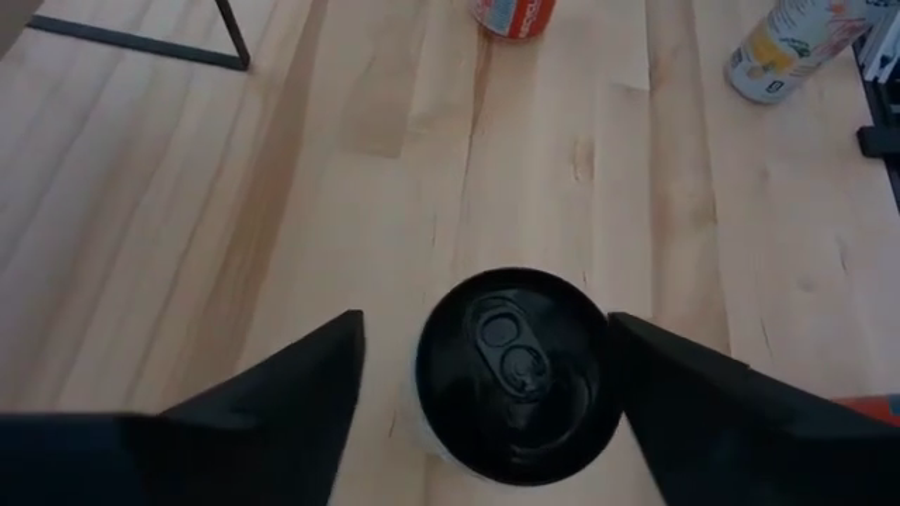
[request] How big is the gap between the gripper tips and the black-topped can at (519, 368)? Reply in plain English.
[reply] The distance separating the black-topped can at (519, 368) from the fingertips is 15mm.
